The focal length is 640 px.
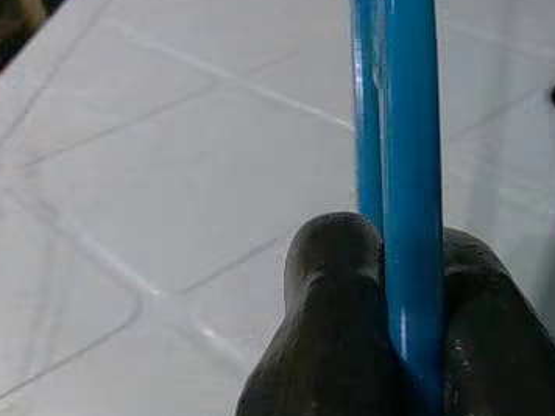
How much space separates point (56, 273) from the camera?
0.212 m

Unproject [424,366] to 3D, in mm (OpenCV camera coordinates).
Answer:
(16, 17, 66)

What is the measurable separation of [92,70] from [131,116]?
0.056 m

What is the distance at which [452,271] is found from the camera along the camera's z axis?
7.3 centimetres

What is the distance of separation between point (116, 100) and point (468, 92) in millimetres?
158

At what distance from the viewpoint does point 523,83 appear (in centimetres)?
27.1

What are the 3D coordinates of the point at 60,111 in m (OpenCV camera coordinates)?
(-0.096, -0.043, 0.298)

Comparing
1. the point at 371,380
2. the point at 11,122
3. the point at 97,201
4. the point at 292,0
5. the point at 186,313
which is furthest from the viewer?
the point at 292,0

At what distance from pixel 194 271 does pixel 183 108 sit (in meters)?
0.106

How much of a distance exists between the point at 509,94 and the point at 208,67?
143 mm

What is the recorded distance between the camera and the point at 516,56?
0.291 m

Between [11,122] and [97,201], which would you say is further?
[11,122]

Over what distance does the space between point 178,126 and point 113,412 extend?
13.7 cm

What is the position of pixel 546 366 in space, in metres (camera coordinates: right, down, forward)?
(0.026, 0.015, 0.059)

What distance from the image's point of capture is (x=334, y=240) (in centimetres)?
8.2

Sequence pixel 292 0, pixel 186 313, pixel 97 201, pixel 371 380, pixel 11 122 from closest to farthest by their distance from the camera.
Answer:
pixel 371 380
pixel 186 313
pixel 97 201
pixel 11 122
pixel 292 0

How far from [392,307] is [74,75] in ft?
0.953

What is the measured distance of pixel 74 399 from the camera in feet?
0.567

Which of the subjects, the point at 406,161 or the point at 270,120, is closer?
the point at 406,161

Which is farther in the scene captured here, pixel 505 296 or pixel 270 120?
pixel 270 120

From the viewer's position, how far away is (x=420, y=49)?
71 millimetres

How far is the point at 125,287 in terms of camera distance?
20.3cm

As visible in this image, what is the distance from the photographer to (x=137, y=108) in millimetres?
292
